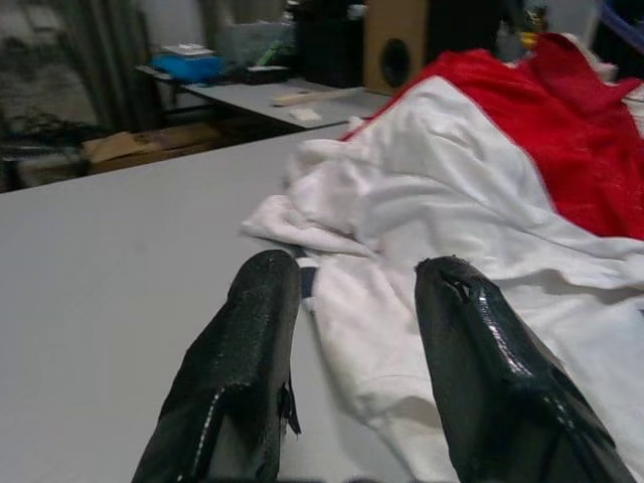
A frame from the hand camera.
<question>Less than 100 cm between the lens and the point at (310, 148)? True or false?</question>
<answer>true</answer>
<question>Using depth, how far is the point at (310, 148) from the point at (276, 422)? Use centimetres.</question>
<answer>approx. 46.5 cm</answer>
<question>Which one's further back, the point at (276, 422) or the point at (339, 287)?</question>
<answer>the point at (339, 287)</answer>
